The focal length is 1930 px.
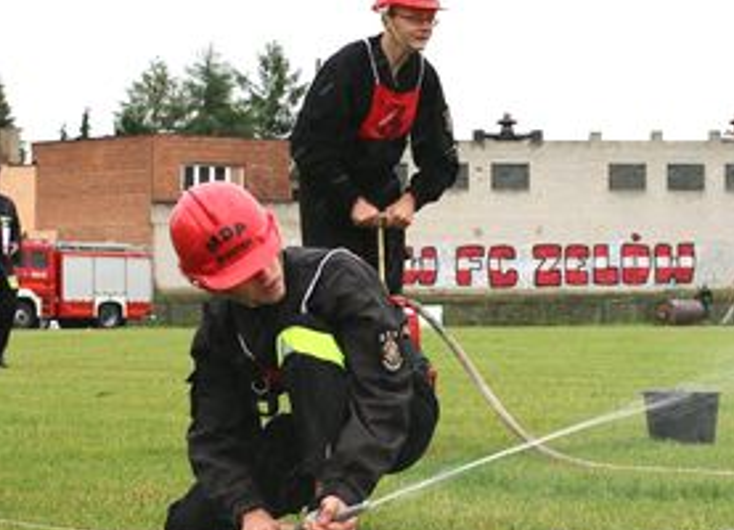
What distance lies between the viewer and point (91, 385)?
1641 centimetres

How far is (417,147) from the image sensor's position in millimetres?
9744

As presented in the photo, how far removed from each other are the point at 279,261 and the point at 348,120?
135 inches

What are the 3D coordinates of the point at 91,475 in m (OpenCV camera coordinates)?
(-1.23, 0.94, 8.66)

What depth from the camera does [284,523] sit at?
6.28 meters

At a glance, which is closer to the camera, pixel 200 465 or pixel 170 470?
pixel 200 465

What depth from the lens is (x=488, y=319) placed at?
2595 inches

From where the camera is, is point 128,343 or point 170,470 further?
point 128,343

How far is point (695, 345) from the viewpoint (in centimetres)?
2736

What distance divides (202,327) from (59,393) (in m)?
9.23

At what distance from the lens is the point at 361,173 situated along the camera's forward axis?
9525 mm

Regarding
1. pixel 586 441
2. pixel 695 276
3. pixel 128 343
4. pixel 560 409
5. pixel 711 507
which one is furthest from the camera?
pixel 695 276

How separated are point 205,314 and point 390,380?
2.41 ft

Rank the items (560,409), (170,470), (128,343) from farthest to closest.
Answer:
(128,343)
(560,409)
(170,470)

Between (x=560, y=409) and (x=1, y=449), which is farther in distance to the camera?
(x=560, y=409)

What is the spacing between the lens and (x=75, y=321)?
2366 inches

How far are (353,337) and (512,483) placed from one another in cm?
242

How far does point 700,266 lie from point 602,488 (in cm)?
7249

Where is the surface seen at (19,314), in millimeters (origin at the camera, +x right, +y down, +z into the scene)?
(-9888, 1407, 55637)

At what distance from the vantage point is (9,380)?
1757 cm

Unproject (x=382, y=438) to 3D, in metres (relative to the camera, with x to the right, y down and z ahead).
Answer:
(0.05, 0.52, 5.79)

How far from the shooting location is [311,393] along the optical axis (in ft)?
19.2

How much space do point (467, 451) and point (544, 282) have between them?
2726 inches
